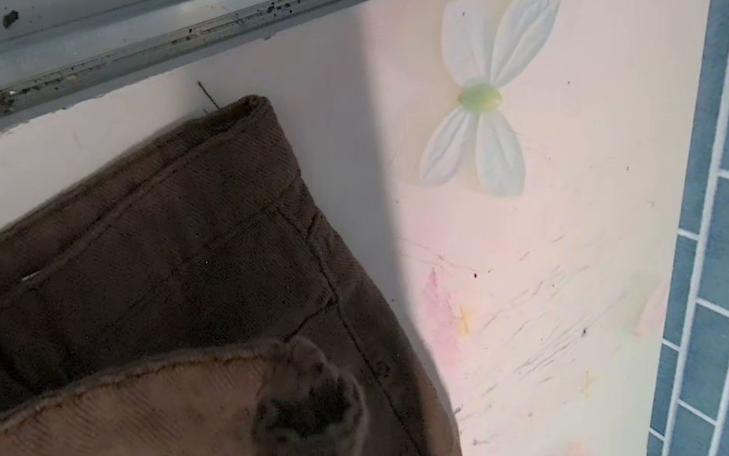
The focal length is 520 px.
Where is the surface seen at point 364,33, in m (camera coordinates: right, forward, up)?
(-0.001, 0.214, 0.076)

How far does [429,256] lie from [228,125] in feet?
0.48

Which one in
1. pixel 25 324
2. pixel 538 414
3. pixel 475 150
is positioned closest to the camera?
pixel 25 324

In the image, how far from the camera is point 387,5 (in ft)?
0.71

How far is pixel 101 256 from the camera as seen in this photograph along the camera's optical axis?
0.17m

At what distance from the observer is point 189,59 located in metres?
0.17

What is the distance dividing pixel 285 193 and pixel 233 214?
2.2 cm

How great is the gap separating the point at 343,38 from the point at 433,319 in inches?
6.55

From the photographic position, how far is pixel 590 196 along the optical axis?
1.219ft

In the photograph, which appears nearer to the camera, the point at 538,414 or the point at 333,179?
the point at 333,179

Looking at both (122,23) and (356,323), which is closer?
(122,23)

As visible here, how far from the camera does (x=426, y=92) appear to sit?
0.25 meters

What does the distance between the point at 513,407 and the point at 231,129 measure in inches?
12.59

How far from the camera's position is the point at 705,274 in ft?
1.59

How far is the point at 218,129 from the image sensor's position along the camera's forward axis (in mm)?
179

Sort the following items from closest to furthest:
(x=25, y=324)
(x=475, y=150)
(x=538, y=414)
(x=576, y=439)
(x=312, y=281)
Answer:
(x=25, y=324) < (x=312, y=281) < (x=475, y=150) < (x=538, y=414) < (x=576, y=439)

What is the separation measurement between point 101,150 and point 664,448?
64.3 centimetres

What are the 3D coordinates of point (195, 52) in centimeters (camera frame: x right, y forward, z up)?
(-6.2, 17.8, 5.9)

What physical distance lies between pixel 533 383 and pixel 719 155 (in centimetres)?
22.3

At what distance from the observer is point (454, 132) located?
0.879 feet

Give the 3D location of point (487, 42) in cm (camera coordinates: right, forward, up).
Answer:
(6.0, 26.0, 8.6)

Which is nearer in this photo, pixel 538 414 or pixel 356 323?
pixel 356 323

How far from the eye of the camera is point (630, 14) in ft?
1.07
